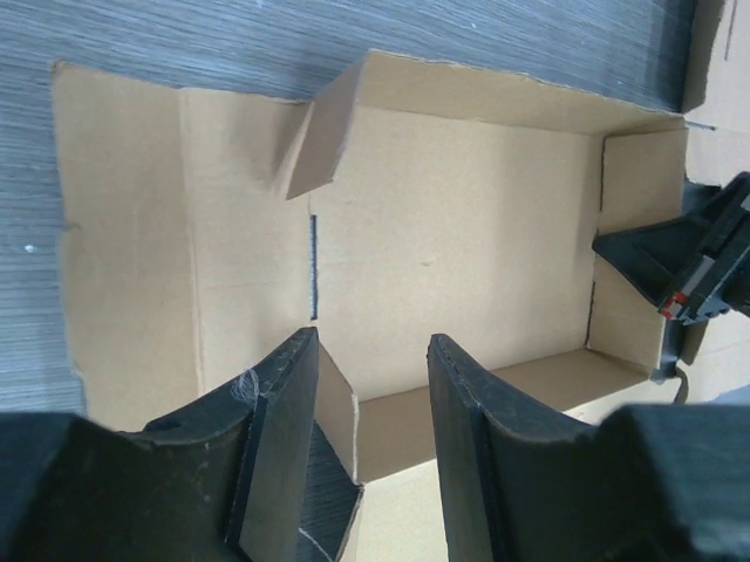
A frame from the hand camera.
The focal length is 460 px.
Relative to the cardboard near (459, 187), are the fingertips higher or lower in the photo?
Lower.
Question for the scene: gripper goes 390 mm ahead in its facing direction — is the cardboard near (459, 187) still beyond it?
No.
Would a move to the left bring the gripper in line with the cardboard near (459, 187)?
No.
